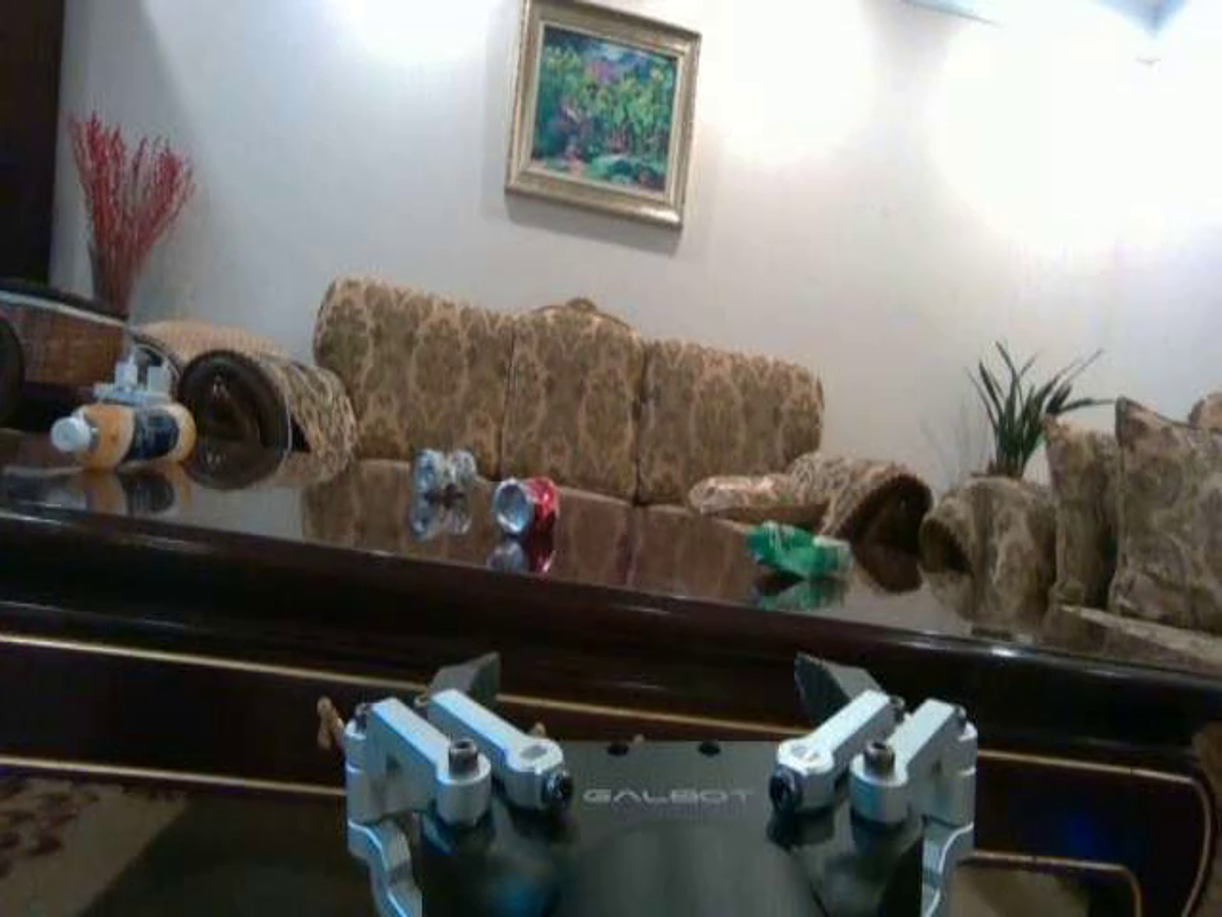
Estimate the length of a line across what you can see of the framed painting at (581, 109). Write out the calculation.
Actual size ≈ 78.3 cm
Opposite edges: (516, 102), (692, 121)
Apparent size = sqrt((692 - 516)^2 + (121 - 102)^2) = 177 px
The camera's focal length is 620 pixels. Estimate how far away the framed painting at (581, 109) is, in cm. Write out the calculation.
Distance = focal length * actual size / apparent size = 620 * 78.3 / 177 = 274.3 cm
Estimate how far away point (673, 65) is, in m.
2.75
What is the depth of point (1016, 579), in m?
1.60
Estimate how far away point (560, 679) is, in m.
0.65
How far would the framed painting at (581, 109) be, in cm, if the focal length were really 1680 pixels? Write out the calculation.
Distance = focal length * actual size / apparent size = 1680 * 78.3 / 177 = 743.2 cm
